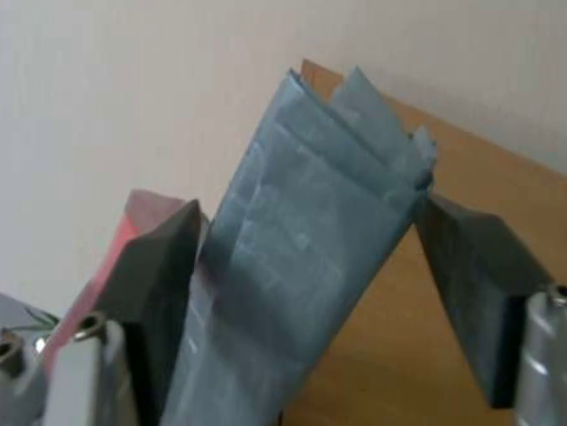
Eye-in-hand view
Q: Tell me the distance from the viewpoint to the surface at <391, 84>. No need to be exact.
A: 44 centimetres
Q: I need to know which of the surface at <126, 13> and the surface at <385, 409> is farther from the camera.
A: the surface at <126, 13>
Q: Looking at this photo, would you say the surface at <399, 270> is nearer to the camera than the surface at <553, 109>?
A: yes
